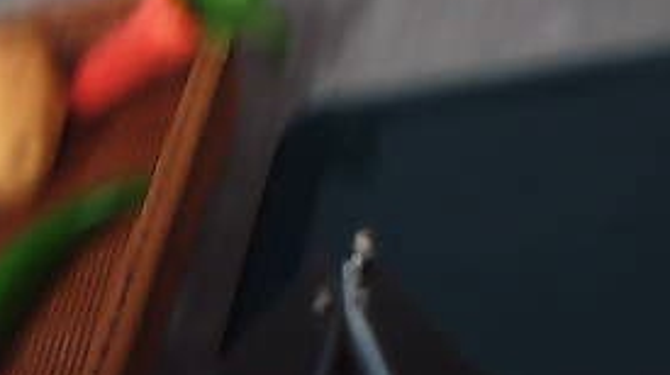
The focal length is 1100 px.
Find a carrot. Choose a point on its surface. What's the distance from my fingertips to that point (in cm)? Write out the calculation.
Where the fingertips would meet: pixel (352, 338), depth ≈ 12.3 cm
Carrot: pixel (154, 42), depth ≈ 53.7 cm
Forward = object depth - fingertip depth = 53.7 - 12.3 = 41.4 cm
Right of the fingertips ≈ -9.3 cm
Down from the fingertips ≈ -4.5 cm
Total distance = sqrt(forward^2 + right^2 + down^2) = sqrt(41.4^2 + (-9.3)^2 + (-4.5)^2) = 42.7 cm
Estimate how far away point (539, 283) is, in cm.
42.5
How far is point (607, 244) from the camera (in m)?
0.422
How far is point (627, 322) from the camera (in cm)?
39.7
